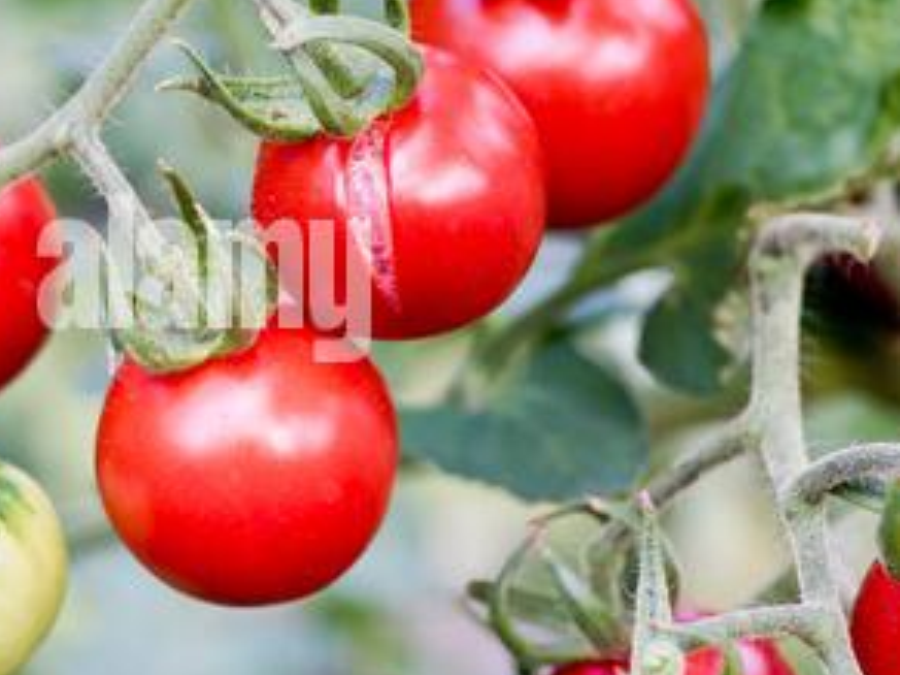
I'd like to know the width of the ripe red tomato at (248,469).

The estimated width of the ripe red tomato at (248,469) is 3.1 cm.

distance from the tomato calyx at (320,63) to the ripe red tomato at (248,469)?

The vector from the tomato calyx at (320,63) to the ripe red tomato at (248,469) has a length of 4.3 cm.

Depth of the truss of tomatoes at (258,410) from the viewer?

The truss of tomatoes at (258,410) has a depth from the camera of 42.1 cm.

